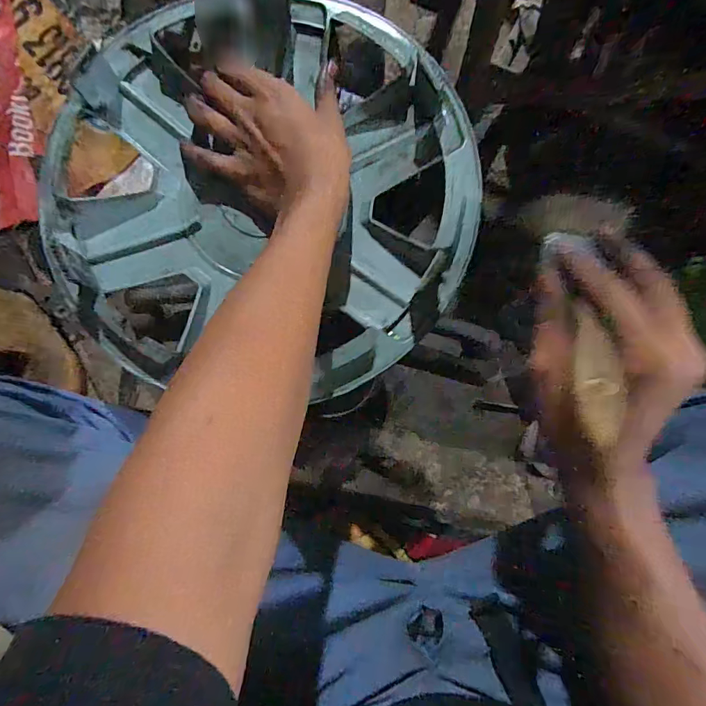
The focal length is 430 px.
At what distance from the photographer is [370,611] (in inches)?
14.97

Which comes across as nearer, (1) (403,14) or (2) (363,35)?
(2) (363,35)

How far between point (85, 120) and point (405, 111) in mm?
267

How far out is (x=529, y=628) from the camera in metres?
0.36

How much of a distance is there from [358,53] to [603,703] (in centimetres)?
53.3

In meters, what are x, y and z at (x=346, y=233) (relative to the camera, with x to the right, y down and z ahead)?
(-0.006, -0.105, 0.383)

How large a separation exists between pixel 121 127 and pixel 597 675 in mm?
569

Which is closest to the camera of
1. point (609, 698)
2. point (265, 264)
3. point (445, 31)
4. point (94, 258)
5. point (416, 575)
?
point (265, 264)

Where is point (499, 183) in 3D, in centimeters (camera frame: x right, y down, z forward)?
(28.5, -33.1, 86.4)

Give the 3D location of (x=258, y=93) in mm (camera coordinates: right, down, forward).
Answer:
(-73, -197, 331)

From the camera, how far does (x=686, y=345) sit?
0.773 feet

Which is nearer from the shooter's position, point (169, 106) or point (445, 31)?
point (169, 106)

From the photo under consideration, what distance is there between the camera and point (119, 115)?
1.223 feet

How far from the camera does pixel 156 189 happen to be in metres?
0.38

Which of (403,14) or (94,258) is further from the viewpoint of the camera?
(403,14)

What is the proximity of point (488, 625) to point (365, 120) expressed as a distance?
45.0 centimetres

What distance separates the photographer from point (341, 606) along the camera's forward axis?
376 millimetres

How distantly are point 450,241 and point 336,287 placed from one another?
0.10 metres

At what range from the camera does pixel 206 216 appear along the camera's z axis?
0.38 meters

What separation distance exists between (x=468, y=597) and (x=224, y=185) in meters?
0.41

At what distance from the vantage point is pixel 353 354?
34.3cm

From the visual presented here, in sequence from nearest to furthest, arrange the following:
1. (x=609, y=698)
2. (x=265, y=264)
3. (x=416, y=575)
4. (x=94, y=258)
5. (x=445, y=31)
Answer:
(x=265, y=264) < (x=609, y=698) < (x=94, y=258) < (x=416, y=575) < (x=445, y=31)

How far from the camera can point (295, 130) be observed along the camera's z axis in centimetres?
33.3
